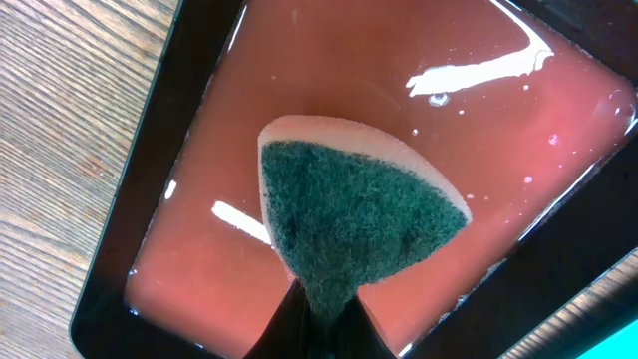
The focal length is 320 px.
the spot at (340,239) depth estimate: 7.9 centimetres
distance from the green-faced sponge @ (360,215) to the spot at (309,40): 9.5 centimetres
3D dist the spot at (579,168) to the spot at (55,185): 28.3 centimetres
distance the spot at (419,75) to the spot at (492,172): 5.9 centimetres
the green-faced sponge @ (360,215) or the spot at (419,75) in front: the green-faced sponge @ (360,215)
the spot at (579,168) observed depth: 14.9 centimetres
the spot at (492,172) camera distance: 15.5 centimetres
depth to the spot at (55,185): 19.2 centimetres
